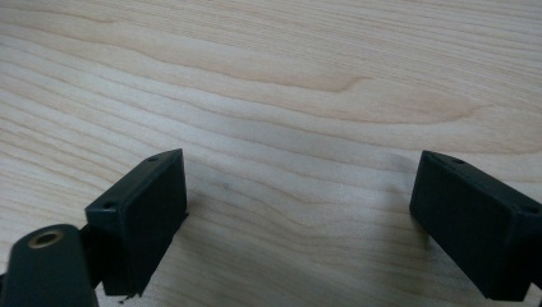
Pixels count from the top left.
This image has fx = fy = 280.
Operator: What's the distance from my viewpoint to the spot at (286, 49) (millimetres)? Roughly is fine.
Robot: Approx. 138 millimeters.
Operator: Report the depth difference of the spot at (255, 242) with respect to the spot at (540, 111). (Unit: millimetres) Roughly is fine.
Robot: Approx. -24 millimeters.
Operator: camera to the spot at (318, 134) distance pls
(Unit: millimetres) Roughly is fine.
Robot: Approx. 116 millimeters.
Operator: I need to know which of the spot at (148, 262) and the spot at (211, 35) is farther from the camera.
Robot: The spot at (211, 35).
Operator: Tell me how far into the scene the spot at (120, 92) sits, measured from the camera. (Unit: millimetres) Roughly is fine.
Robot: Approx. 127 millimeters.
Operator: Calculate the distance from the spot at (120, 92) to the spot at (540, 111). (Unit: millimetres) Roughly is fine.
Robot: Approx. 186 millimeters.
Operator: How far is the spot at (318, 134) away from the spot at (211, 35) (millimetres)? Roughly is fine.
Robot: Approx. 79 millimeters.
